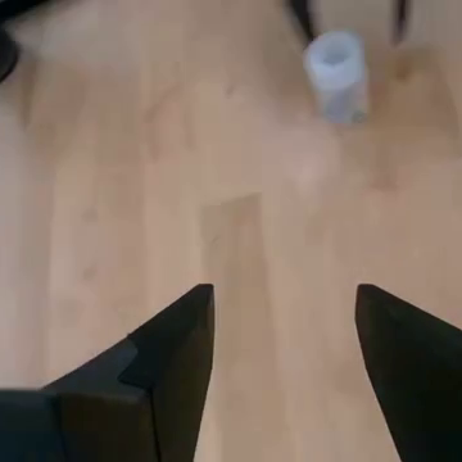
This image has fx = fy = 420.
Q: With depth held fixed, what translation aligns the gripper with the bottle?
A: Right: 4.2 centimetres; up: 7.2 centimetres
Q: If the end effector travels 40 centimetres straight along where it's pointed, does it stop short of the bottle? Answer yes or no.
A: No
